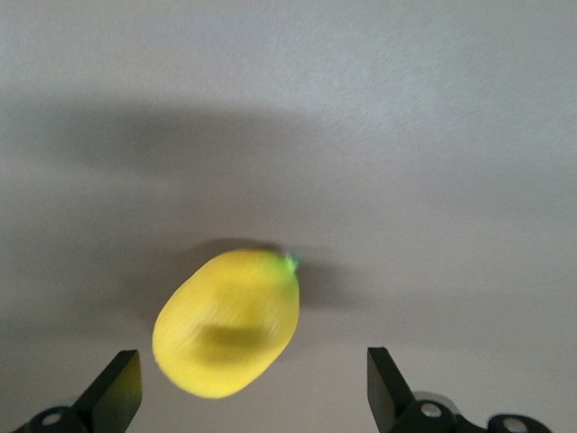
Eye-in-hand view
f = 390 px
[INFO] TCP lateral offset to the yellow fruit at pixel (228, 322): left: 1.2 centimetres
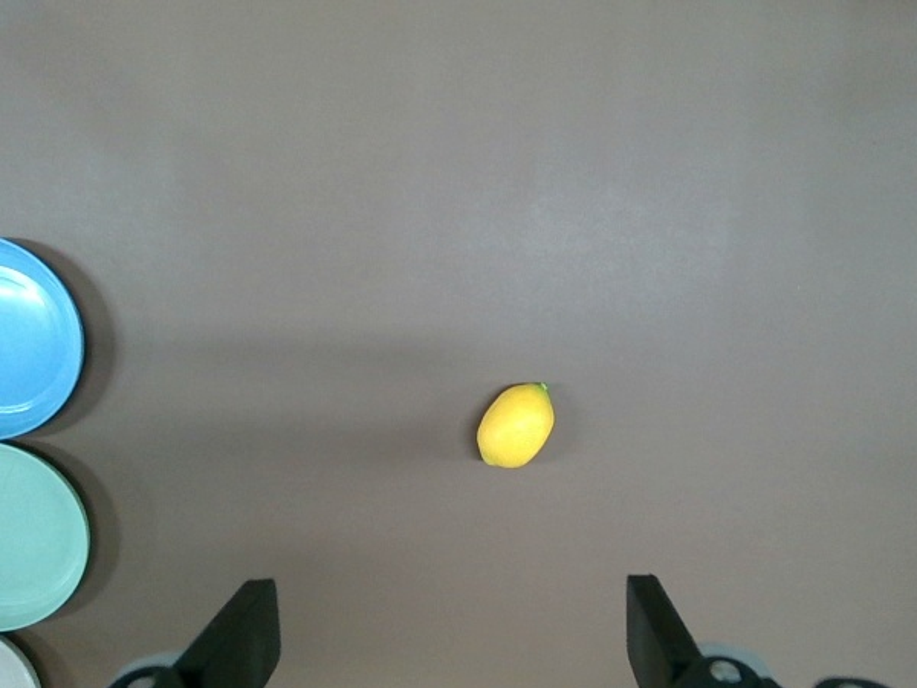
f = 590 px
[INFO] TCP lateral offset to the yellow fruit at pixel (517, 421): right: 3.6 centimetres
